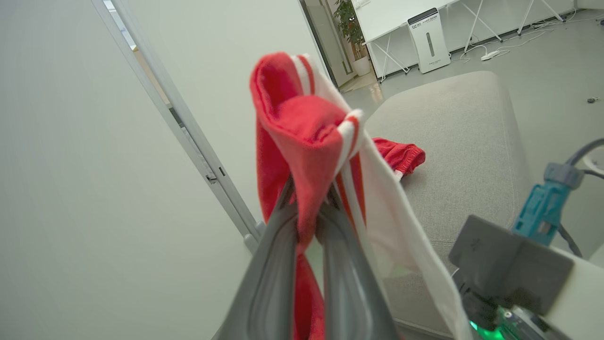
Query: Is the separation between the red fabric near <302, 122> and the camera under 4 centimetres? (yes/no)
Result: no
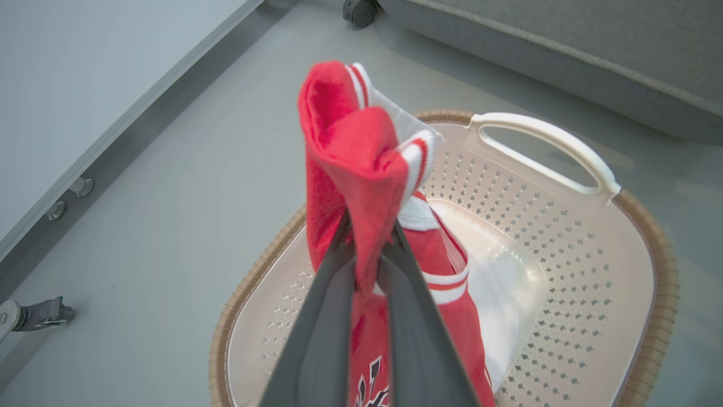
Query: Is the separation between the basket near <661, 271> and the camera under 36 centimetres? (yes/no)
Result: yes
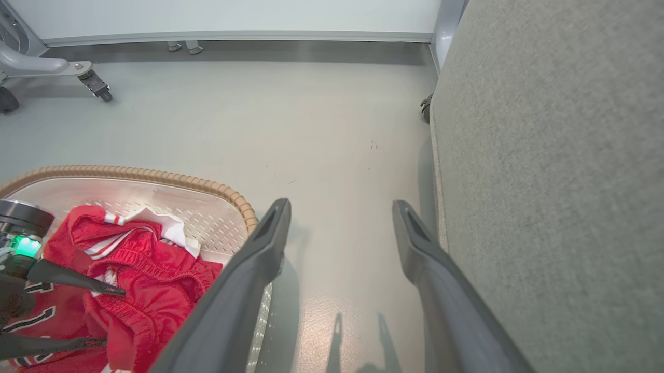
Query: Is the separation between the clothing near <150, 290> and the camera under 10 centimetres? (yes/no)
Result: no
